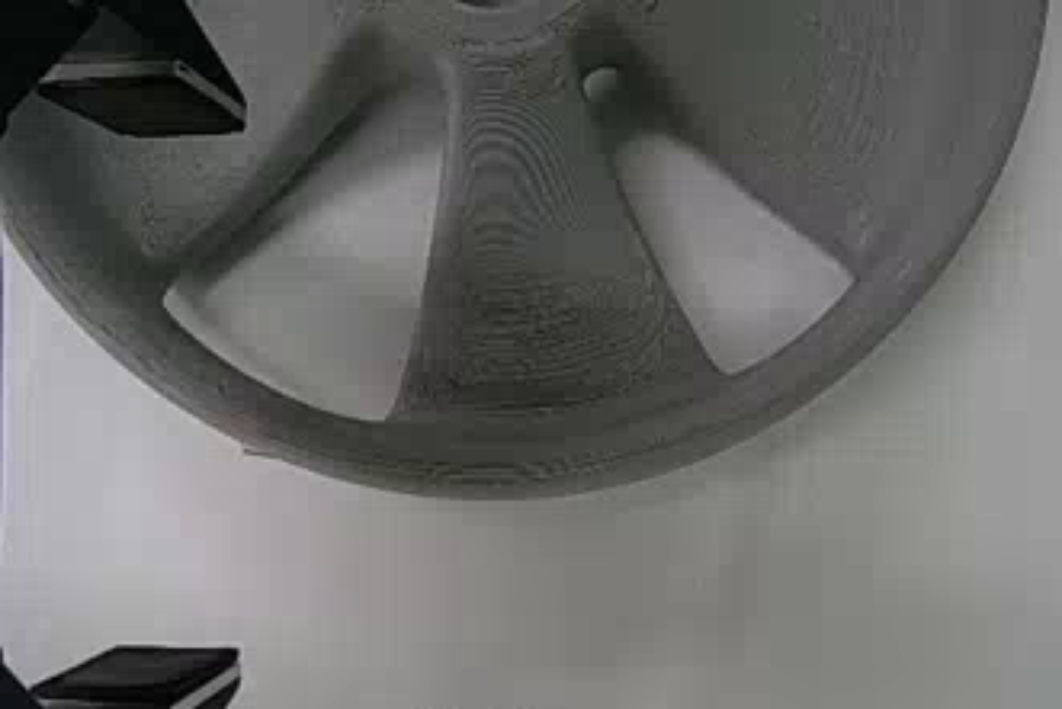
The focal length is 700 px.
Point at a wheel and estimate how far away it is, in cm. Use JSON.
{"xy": [848, 101], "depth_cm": 19.9}
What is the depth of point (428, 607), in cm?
21.5
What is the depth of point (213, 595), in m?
0.214
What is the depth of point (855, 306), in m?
0.175
